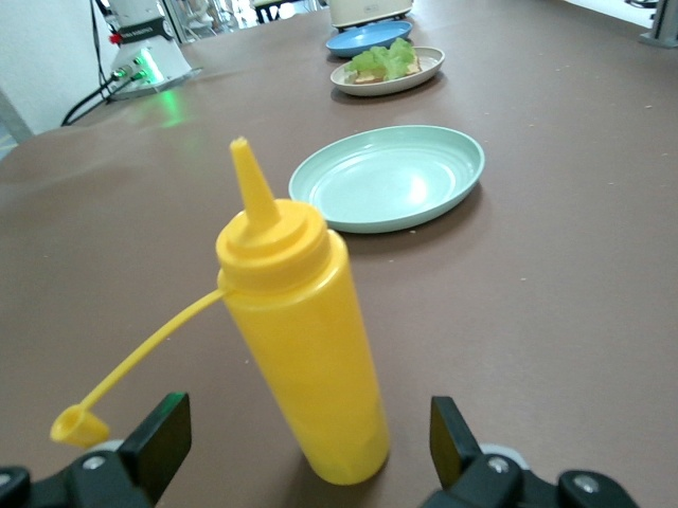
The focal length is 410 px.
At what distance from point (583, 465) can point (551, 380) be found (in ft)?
0.155

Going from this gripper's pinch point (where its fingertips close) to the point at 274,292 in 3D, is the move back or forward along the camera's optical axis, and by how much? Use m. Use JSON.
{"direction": "back", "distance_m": 0.037}

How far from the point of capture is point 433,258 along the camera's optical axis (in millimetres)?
333

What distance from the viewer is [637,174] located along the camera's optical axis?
0.365m

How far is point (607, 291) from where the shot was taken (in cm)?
27.1

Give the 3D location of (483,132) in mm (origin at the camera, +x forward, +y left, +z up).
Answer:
(489, -170, 148)

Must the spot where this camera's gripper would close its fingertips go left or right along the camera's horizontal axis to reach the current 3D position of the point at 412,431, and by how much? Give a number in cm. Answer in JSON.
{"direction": "right", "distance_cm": 5.0}

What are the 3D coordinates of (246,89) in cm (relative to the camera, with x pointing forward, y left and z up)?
(87.6, 20.5, 35.8)

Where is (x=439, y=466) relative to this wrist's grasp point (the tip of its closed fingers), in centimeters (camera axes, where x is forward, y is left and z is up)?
(-2.8, -4.3, -1.1)

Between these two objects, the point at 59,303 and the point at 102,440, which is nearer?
the point at 102,440

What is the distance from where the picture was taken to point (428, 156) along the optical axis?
1.491ft

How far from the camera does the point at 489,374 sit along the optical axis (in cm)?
24.4

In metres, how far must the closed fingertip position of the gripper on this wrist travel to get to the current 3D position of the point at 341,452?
0.042

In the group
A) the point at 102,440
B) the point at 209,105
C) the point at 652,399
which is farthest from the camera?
the point at 209,105

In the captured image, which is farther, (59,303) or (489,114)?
(489,114)

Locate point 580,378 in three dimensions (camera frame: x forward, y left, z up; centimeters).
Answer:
(23.0, -13.5, -6.9)

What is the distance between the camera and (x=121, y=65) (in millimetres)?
1065

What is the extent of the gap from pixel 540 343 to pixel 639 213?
16.2 cm

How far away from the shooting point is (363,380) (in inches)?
6.77

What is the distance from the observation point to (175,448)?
136 millimetres

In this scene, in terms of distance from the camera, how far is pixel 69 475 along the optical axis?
10.1cm

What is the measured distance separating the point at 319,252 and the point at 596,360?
19.8 centimetres

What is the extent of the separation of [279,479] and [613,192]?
348 millimetres

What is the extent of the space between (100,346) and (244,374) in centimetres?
14.2

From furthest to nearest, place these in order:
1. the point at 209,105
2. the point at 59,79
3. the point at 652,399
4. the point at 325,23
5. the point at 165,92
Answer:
the point at 325,23
the point at 59,79
the point at 165,92
the point at 209,105
the point at 652,399

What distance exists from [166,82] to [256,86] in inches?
13.97

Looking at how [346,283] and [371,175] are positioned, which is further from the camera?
[371,175]
